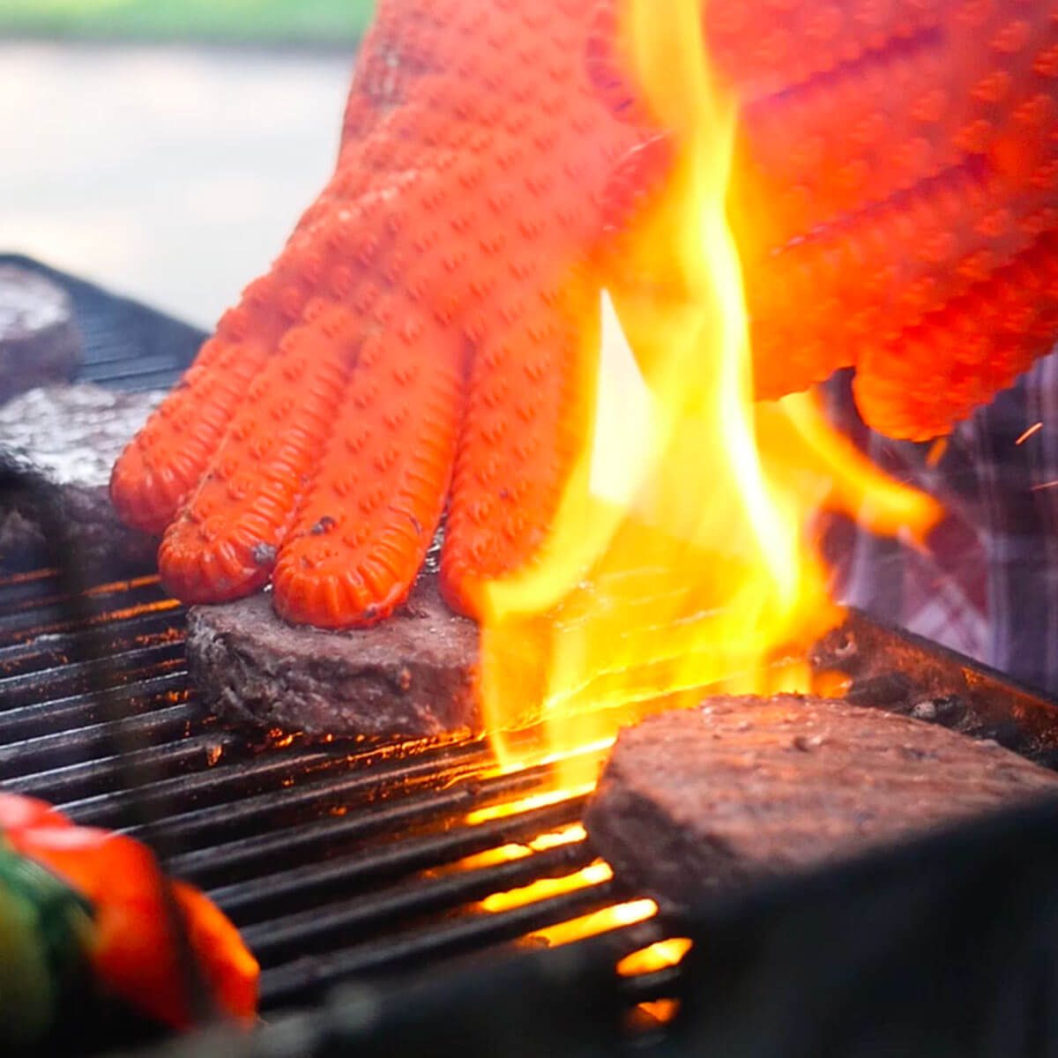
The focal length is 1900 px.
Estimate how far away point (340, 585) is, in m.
0.612
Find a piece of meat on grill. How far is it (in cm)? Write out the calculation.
Position in the image: (338, 670)
Opposite edges: (187, 663), (473, 674)
Span in pixels = √((473 − 187)² + (674 − 663)²) = 286 px
Real span ≈ 9.0 cm
Distance = focal length × real span / span in pixels = 1900 × 9.0 / 286 = 59.8 cm
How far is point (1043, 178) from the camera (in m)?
0.572
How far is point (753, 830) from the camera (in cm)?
49.6
